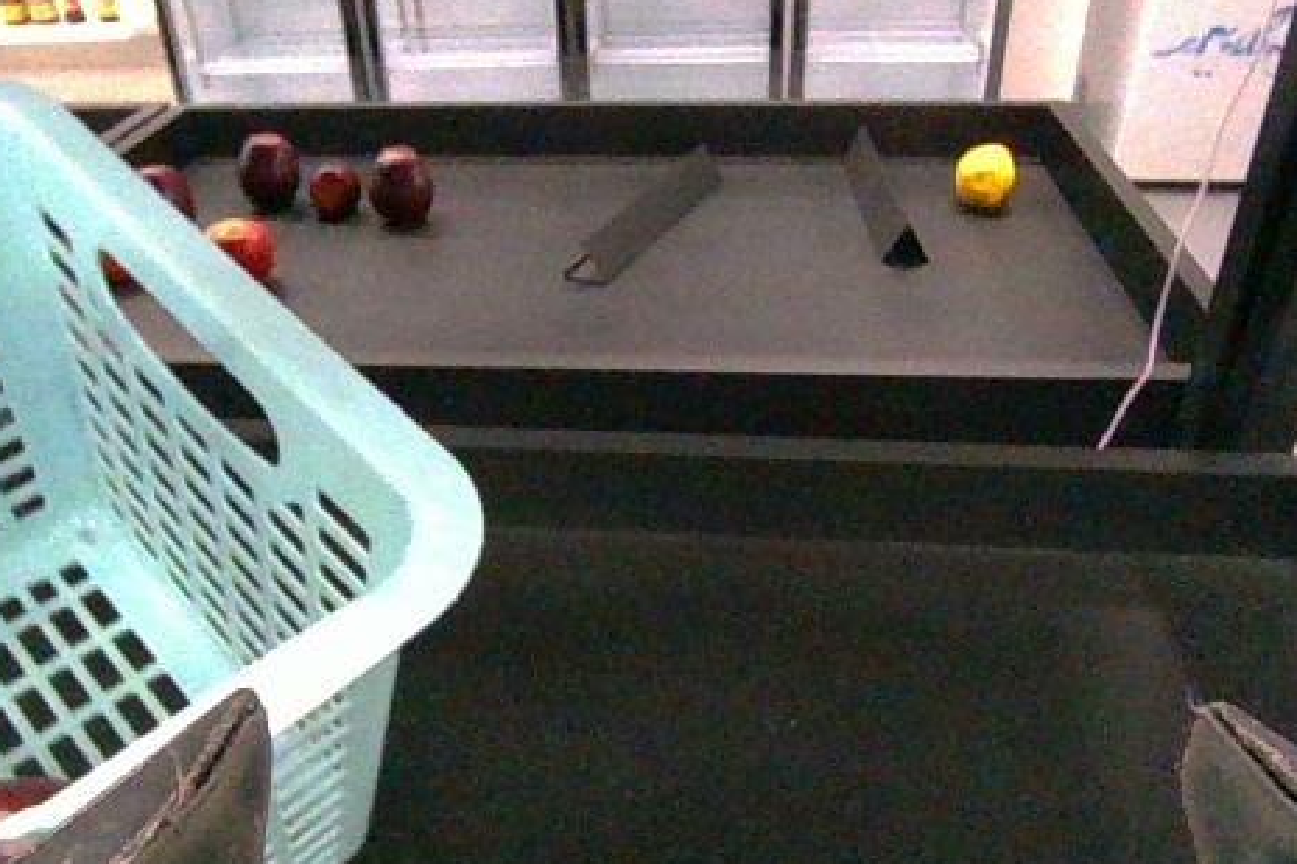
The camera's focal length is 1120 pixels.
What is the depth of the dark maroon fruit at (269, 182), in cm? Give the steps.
True size ≈ 9.1 cm
Edge pixels: (269, 132), (269, 211)
Size in pixels = 211 - 132 = 79 px
Depth = focal length * true size / size in pixels = 1120 * 9.1 / 79 = 129.0 cm
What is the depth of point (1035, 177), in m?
1.349
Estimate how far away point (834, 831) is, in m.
0.583
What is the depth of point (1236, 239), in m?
0.733
